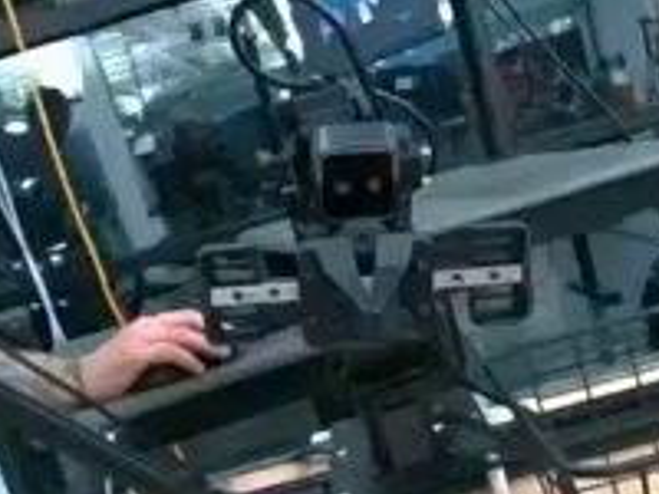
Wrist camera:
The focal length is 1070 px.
Straight-line distance, point (x=133, y=54) to point (x=67, y=232) in cm? -> approx. 72.6 centimeters
Quick one: point (x=331, y=321) nearer the lens than point (x=67, y=232)? True or false? -> true
Which is nearer to the camera, would you say: point (x=169, y=416) or point (x=136, y=57)? -> point (x=169, y=416)
What depth would a depth sensor at the camera report for point (x=133, y=54) in cm? -> approx. 421.3 centimeters
